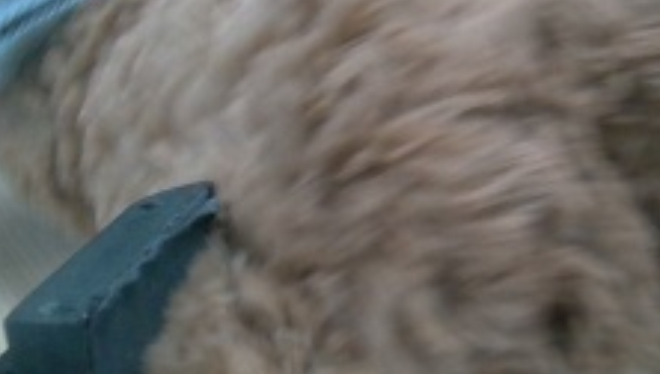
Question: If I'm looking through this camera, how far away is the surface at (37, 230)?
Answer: 26.8 cm

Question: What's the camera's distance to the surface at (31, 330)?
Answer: 6.9 cm

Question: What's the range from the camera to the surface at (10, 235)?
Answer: 26.6 cm

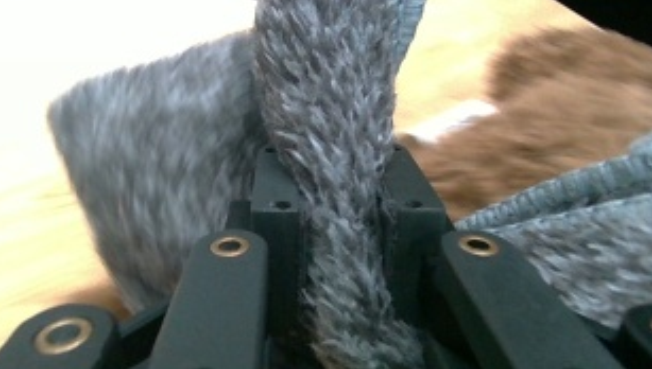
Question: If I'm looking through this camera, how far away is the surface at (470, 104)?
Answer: 33.8 cm

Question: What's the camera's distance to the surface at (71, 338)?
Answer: 6.1 cm

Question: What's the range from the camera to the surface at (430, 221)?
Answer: 8.5 cm

